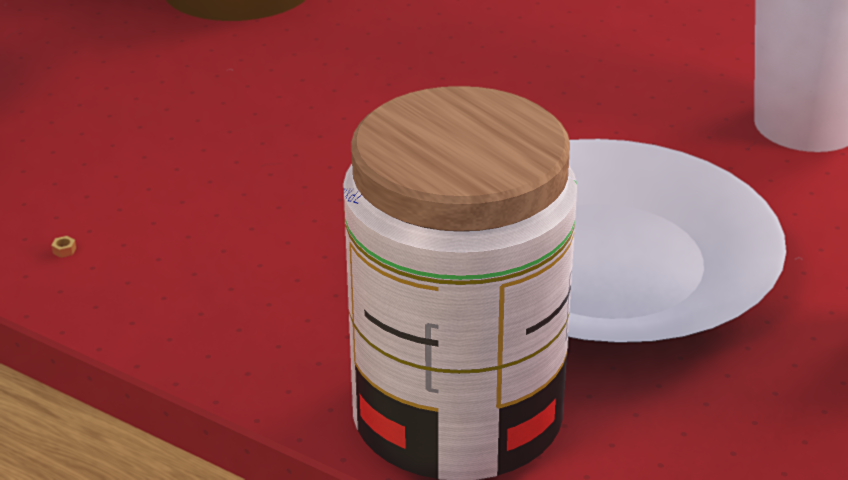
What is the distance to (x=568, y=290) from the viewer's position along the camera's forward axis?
59.8 cm

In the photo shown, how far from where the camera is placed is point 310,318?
0.71m

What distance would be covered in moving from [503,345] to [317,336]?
0.461 ft

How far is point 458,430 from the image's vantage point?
1.965 ft

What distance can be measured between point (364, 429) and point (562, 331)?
0.295 ft

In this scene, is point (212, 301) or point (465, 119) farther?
point (212, 301)

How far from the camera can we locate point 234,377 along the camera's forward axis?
67.4 cm

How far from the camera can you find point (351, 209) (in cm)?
57.3

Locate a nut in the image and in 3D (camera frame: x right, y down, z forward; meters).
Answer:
(63, 246), at (-0.172, 0.003, 0.752)

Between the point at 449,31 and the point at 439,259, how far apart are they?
397 mm

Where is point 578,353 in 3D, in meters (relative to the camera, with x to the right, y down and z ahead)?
(0.067, 0.049, 0.686)

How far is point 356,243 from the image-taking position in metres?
0.58

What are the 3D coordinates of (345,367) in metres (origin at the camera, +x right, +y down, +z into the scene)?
(-0.034, 0.055, 0.679)

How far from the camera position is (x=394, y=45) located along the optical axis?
0.92 m

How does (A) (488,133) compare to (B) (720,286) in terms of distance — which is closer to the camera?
(A) (488,133)

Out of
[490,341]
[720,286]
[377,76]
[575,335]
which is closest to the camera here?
[490,341]

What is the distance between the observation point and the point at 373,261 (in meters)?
0.57

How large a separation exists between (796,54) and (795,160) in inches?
2.29
